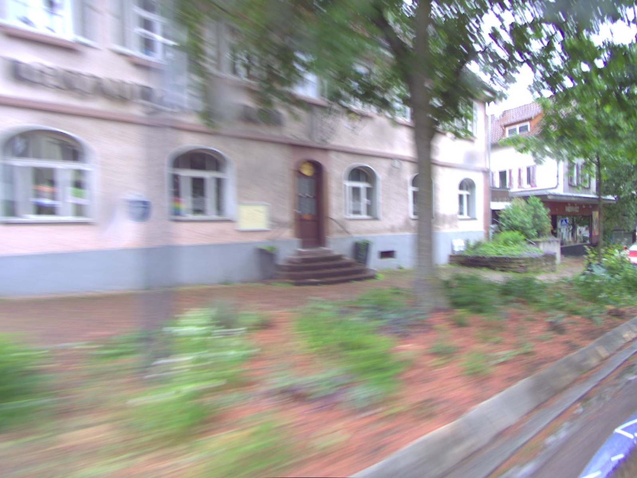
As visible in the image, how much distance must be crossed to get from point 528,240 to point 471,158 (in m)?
4.12

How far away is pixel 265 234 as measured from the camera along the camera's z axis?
10.6m

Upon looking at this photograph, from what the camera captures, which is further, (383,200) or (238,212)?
(383,200)

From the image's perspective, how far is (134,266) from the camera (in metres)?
8.36

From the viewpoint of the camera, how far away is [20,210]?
7.33 m

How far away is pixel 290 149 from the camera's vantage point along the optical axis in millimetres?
11059

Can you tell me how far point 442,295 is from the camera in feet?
22.2

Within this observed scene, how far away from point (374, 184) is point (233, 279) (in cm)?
614

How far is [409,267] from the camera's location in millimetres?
13640

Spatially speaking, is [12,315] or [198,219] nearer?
[12,315]

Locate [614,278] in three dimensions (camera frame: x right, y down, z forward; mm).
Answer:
(6104, 783, 8305)

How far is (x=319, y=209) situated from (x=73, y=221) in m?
6.54

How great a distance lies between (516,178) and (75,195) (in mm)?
26329

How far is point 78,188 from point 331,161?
6780 mm

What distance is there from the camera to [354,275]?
34.6 ft

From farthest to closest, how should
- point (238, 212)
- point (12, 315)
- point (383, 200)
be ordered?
point (383, 200) > point (238, 212) > point (12, 315)

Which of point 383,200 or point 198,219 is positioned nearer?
point 198,219

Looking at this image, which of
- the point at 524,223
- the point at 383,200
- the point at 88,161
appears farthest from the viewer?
the point at 524,223

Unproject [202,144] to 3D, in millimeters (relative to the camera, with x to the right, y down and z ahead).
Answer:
(-2791, -2170, 9373)

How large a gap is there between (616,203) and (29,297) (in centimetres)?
3674

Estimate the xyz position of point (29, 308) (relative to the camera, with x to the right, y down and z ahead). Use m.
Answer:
(-4.68, 1.08, 6.31)

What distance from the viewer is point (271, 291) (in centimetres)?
851

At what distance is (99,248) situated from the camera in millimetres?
7932
